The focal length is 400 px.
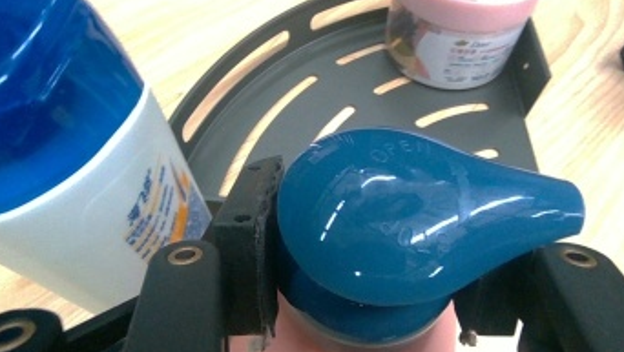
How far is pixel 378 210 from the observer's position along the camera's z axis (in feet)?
0.218

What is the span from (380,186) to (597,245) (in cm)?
21.5

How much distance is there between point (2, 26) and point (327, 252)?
6.5 cm

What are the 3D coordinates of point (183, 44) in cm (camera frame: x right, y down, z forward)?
(-10.2, -10.4, 31.7)

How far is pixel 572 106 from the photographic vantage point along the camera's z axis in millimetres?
277

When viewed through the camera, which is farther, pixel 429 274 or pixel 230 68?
pixel 230 68

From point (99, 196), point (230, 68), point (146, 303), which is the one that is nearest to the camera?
point (146, 303)

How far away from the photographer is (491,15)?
231 millimetres

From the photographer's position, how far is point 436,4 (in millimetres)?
235

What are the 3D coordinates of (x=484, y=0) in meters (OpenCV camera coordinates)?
(0.101, -0.103, 0.228)

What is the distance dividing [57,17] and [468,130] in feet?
0.803

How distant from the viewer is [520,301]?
2.91 inches

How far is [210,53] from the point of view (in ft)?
1.017

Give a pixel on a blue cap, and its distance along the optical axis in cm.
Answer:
[46, 132], 6.8 cm

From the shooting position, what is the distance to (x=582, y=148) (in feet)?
0.841

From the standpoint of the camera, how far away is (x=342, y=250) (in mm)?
65

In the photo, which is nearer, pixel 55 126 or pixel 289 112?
pixel 55 126

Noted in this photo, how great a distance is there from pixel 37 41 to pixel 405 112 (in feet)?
0.776
